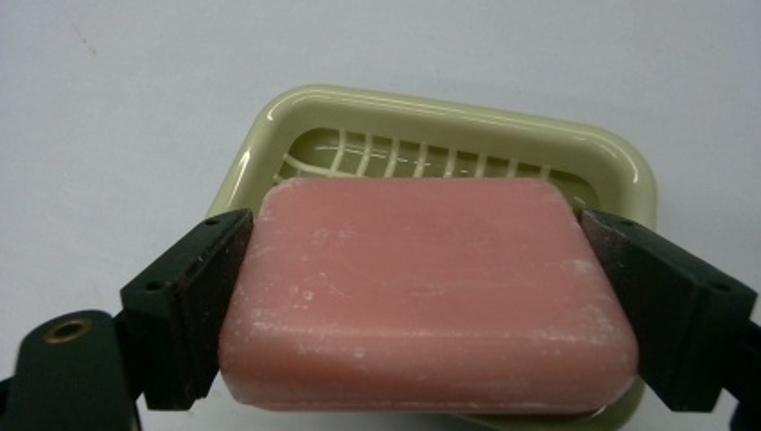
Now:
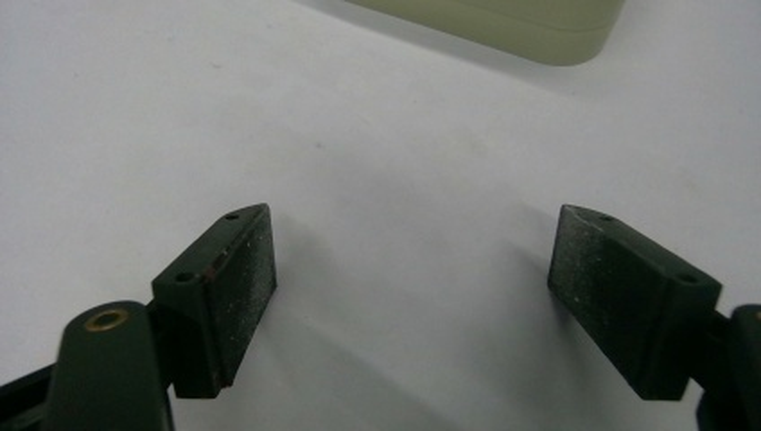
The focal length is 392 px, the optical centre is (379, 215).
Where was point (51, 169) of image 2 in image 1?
out of view
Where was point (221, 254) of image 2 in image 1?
on the gripper
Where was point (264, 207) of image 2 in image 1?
on the gripper
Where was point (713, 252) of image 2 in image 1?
out of view
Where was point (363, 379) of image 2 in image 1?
out of view
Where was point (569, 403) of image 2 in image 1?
out of view
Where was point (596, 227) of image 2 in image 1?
on the gripper
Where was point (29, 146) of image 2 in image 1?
out of view
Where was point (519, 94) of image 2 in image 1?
out of view
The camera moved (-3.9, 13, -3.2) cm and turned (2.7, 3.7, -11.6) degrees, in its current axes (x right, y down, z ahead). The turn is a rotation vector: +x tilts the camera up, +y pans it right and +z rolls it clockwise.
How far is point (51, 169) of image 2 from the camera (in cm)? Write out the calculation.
Same point in image 1: out of view, so can't triangulate
Depth by eye ≈ 12.2 cm
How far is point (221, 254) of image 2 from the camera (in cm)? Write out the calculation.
Same point in image 1: it moves with the camera, so can't triangulate
Depth by eye ≈ 6.8 cm
